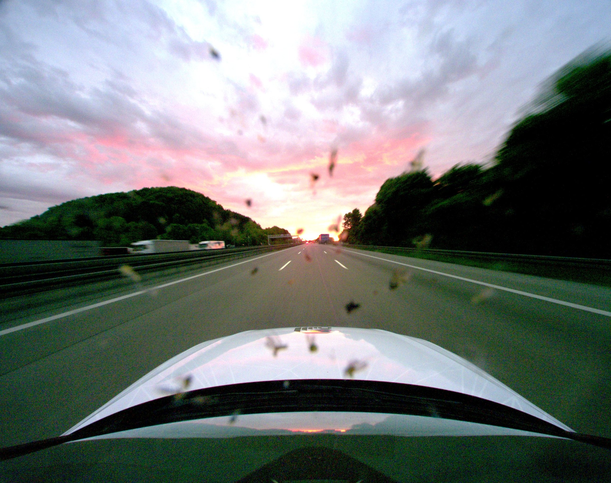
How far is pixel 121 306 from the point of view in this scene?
19.9ft

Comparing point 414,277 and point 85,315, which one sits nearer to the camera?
point 85,315

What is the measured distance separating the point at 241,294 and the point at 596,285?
10771 millimetres

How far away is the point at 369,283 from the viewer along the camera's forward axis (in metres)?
8.53

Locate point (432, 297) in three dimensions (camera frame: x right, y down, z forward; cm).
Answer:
(326, 152, 609)

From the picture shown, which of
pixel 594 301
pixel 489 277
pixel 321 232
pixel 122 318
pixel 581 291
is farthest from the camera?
pixel 321 232

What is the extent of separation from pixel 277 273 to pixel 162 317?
7226mm

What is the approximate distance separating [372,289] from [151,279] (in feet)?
32.8

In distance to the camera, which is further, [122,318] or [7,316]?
[7,316]

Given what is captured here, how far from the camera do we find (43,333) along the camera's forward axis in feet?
14.0

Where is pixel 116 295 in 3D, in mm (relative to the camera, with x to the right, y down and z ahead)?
(-6498, 1825, 7690)

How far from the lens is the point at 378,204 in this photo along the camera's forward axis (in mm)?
40205

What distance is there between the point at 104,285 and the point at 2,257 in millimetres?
25471

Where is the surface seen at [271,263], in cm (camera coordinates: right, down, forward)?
(-292, 180, 1763)

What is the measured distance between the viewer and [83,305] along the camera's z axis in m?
6.40

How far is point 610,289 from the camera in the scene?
20.9 ft

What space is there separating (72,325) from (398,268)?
12447 mm

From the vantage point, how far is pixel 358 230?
220 feet

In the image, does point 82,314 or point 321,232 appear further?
point 321,232

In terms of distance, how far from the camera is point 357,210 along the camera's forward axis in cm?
7132

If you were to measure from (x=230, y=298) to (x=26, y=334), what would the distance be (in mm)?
3838

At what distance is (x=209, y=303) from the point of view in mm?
6050

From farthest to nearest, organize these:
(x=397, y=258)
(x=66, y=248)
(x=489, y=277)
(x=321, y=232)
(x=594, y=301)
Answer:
1. (x=321, y=232)
2. (x=66, y=248)
3. (x=397, y=258)
4. (x=489, y=277)
5. (x=594, y=301)
